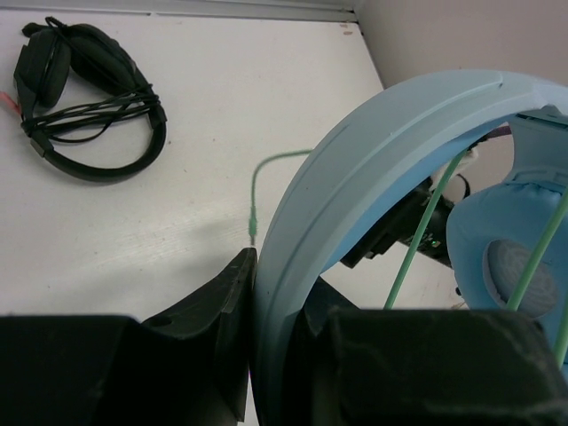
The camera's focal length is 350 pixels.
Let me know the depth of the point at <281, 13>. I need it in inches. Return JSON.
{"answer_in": 27.0}
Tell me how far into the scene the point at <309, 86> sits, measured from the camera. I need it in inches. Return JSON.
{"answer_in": 26.7}
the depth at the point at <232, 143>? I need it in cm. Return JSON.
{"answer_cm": 55.8}
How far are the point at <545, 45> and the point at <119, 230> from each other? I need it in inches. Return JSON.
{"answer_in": 28.9}
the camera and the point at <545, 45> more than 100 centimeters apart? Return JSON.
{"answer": false}
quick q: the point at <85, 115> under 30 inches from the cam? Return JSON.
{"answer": true}
